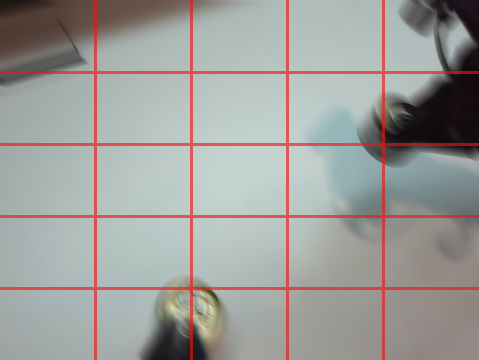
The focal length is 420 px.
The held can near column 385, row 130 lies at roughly 399 millimetres from the camera.
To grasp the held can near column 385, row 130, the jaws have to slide right.
